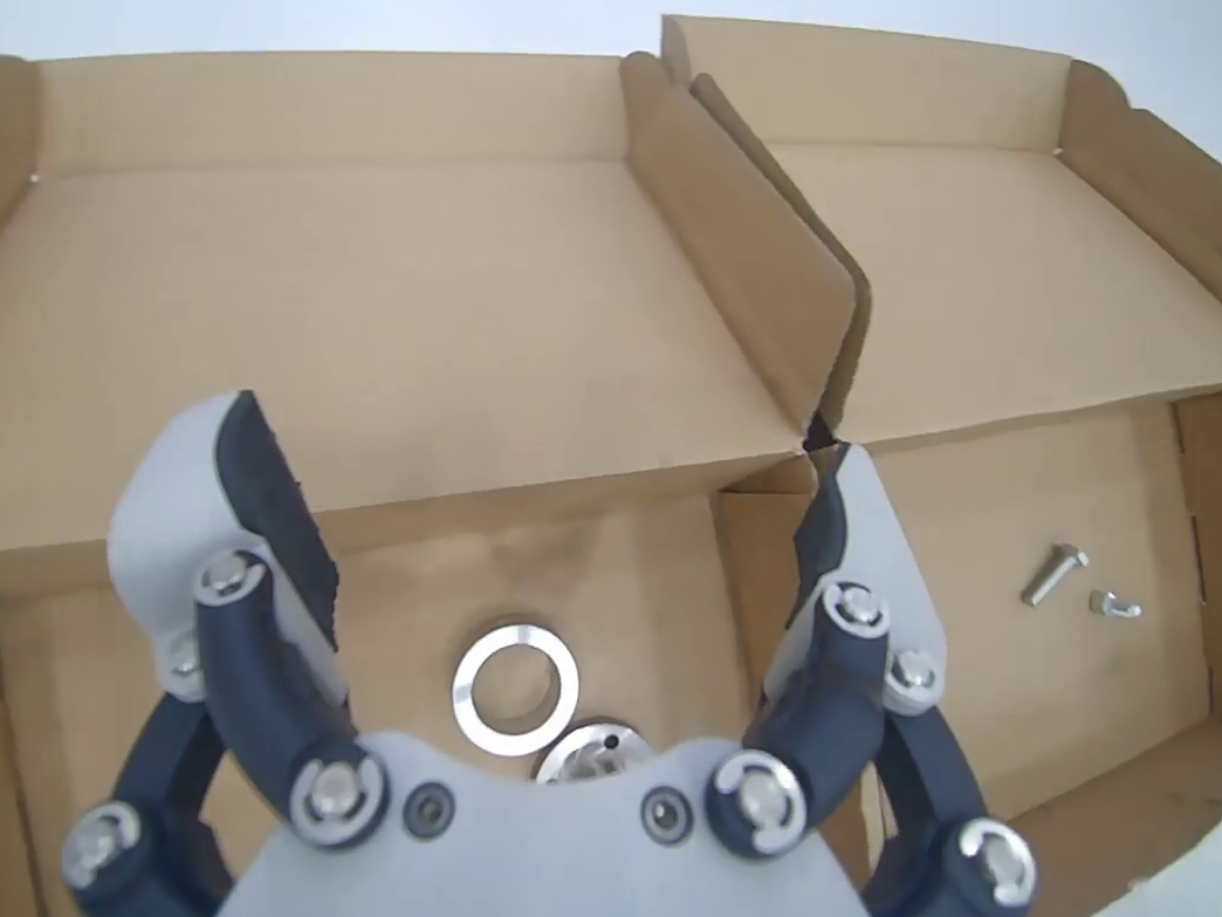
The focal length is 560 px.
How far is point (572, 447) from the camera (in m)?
0.186
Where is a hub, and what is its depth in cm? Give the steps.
Position in the image: (595, 750)
Endpoints: (542, 758), (646, 741)
Size in the image = √((646 - 542)² + (758 - 741)²) = 105 px
Real size ≈ 4.5 cm
Depth = focal length · real size / size in the image = 560 · 4.5 / 105 = 24.0 cm
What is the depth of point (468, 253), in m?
0.246
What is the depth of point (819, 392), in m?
0.191
